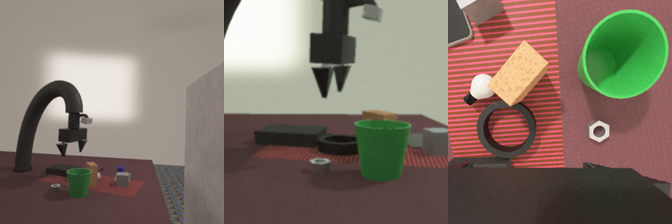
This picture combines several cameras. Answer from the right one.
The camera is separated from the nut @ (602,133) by 267 mm.
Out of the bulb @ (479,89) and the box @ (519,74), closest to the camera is the box.
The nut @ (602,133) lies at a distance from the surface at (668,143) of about 123 mm.
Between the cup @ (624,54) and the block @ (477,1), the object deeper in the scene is the cup.
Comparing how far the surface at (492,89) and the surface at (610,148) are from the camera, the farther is the surface at (610,148).
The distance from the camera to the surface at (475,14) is 201 mm.
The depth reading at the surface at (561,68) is 252 mm.
